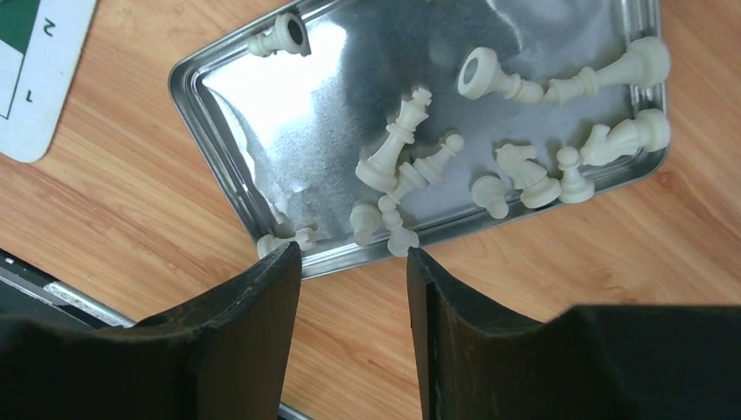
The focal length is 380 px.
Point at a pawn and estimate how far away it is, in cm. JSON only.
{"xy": [578, 187], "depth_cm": 16.3}
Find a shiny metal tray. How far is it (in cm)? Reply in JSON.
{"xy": [287, 114], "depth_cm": 17.5}
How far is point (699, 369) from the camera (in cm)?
3.0
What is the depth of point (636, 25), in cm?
14.6
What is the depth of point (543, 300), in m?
0.207
